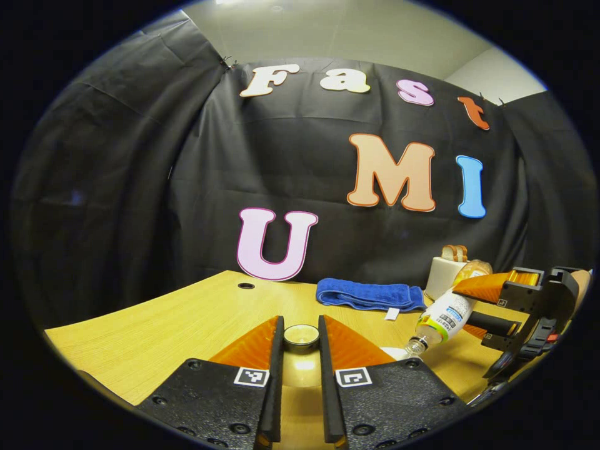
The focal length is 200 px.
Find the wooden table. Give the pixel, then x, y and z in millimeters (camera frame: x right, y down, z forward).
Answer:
(184, 319), at (-225, 206, 301)

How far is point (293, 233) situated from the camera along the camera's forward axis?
0.757m

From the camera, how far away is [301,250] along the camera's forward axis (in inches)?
29.05

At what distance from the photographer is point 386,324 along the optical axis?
14.90 inches

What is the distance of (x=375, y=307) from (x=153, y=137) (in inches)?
38.74

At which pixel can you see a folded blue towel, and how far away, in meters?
[369,294], 0.534 meters

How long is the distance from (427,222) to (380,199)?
0.228 m

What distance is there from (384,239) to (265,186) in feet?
1.782

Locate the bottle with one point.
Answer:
(444,319)

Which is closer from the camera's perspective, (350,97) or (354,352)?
(354,352)

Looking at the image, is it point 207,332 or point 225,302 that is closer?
point 207,332

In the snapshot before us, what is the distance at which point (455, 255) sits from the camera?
481 mm

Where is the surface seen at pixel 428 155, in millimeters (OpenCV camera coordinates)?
(578, -358, 719)

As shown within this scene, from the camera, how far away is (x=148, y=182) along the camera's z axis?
55.2cm

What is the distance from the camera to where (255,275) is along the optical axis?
2.432 ft

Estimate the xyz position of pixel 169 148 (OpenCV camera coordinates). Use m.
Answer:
(-0.530, -0.352, 0.626)

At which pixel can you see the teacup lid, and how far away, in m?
[301, 337], 0.116 m

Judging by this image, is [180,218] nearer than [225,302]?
No

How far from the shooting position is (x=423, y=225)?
2.311 feet

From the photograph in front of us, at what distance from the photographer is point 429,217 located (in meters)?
0.704

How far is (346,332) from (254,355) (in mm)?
68
